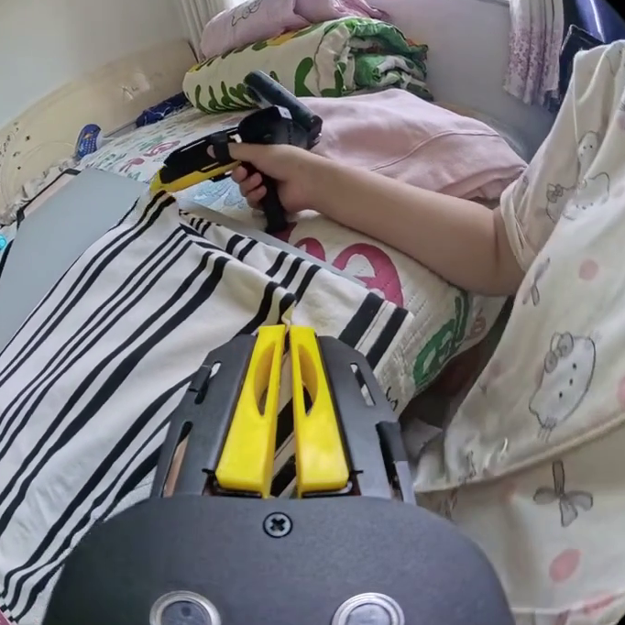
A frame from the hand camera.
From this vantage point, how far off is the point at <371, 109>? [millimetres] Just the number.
529
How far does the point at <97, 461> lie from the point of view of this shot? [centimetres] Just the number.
19.7
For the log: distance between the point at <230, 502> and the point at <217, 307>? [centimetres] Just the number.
28.4
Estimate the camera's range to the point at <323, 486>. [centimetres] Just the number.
6.0
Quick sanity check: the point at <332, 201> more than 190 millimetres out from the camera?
Yes.
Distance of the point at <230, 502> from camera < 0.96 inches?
No.
